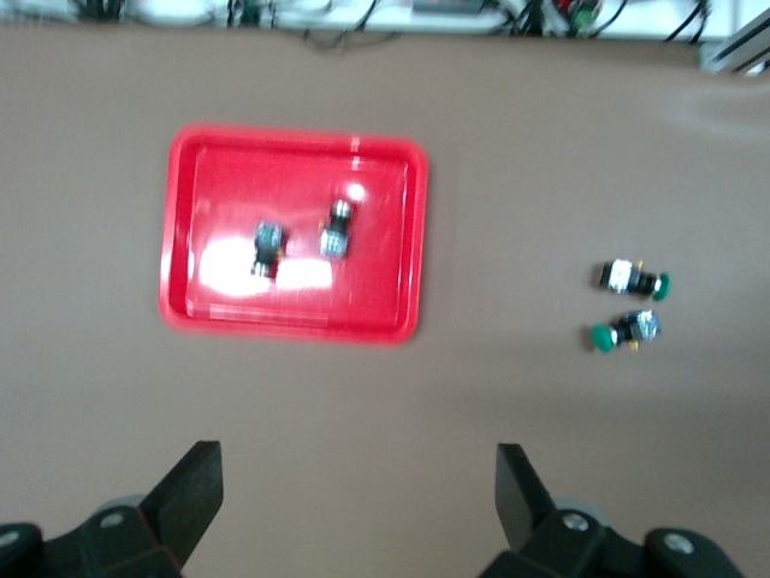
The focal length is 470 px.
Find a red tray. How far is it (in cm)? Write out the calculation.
Position in the image: (236, 177)
Endpoints: (165, 225), (422, 242)
Size in the image = √((422 − 165)² + (242 − 225)²) = 258 px
True size ≈ 33.2 cm
Depth = focal length × true size / size in the image = 470 × 33.2 / 258 = 60.5 cm
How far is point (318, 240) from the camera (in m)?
0.626
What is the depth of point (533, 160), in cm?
63.1
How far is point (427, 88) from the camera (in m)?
0.630
